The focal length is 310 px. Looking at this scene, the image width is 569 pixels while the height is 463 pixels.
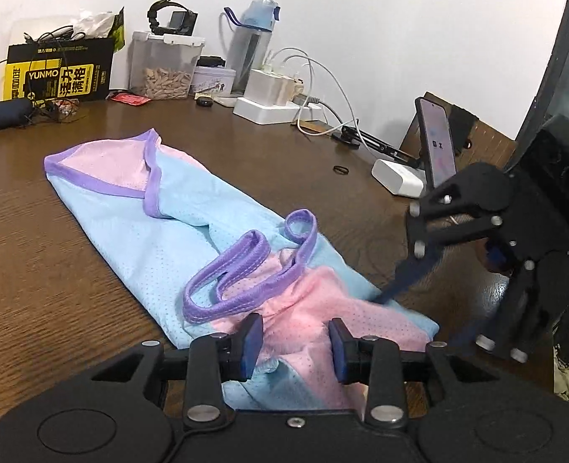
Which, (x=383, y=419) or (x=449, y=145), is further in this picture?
(x=449, y=145)

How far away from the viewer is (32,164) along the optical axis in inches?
9.35

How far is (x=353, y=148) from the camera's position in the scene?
0.56 m

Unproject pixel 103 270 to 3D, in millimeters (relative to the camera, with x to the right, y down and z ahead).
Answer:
(-113, 23, 171)

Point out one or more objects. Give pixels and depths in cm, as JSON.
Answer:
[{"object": "garment", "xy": [187, 239], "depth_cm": 20.6}, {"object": "purple straps", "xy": [258, 296], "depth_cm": 15.8}, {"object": "hem", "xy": [100, 186], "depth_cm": 22.6}, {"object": "table", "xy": [36, 273], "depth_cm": 14.8}]

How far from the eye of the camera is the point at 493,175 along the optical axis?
0.18m

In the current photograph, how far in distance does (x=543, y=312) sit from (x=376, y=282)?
134 millimetres

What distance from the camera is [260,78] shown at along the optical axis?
1.642ft

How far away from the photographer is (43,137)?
28.7 centimetres

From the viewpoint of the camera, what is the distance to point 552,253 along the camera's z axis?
0.510 feet

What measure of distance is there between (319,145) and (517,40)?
1138mm

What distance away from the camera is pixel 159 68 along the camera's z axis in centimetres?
47.4

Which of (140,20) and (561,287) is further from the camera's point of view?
(140,20)

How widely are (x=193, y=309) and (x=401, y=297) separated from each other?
6.57 inches

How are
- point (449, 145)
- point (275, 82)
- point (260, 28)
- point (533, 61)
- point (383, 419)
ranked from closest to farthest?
1. point (383, 419)
2. point (449, 145)
3. point (275, 82)
4. point (260, 28)
5. point (533, 61)

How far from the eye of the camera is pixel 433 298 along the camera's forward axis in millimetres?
248

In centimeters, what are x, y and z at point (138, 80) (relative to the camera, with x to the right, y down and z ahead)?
(-27.2, -28.1, 48.6)

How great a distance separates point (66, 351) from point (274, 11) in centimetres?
70.9
